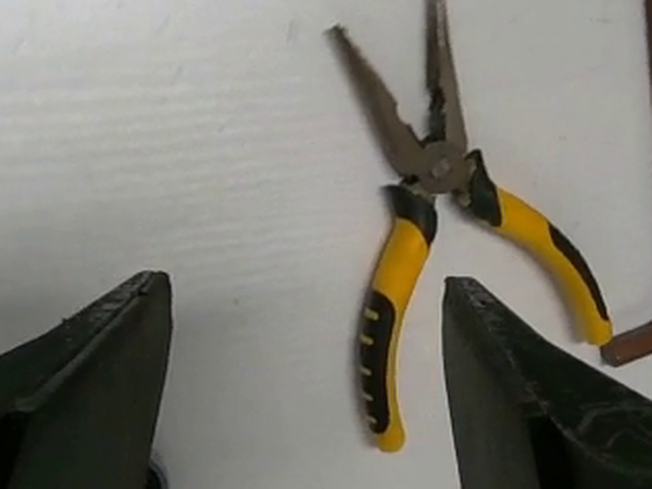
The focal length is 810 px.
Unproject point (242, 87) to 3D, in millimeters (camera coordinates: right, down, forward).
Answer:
(-26, -50, 256)

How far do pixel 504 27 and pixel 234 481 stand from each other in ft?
0.612

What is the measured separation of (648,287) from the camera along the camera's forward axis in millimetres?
338

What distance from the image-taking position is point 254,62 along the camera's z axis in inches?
10.07

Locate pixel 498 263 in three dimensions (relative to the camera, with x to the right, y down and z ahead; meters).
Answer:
(0.065, 0.007, 0.307)

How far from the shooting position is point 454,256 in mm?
299

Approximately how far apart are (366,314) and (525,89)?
0.331 feet

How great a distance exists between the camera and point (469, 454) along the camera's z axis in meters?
0.120

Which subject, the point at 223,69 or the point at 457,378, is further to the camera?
the point at 223,69

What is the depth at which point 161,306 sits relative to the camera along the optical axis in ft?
0.464

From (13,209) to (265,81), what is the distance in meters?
0.086

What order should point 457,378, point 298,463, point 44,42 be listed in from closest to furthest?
point 457,378
point 44,42
point 298,463

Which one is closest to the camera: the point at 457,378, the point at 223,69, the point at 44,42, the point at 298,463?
the point at 457,378

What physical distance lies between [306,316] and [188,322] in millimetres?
41

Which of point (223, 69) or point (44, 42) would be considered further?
point (223, 69)

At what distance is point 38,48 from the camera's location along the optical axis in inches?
9.13

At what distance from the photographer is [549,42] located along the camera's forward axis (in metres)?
0.293

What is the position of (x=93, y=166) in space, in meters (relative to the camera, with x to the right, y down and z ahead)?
(-0.070, -0.024, 0.245)

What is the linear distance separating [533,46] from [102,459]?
0.234 metres

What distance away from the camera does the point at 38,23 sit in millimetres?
230

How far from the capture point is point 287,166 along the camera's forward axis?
0.268 m

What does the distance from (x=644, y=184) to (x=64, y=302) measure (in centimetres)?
22.6

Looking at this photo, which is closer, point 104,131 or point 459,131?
point 104,131
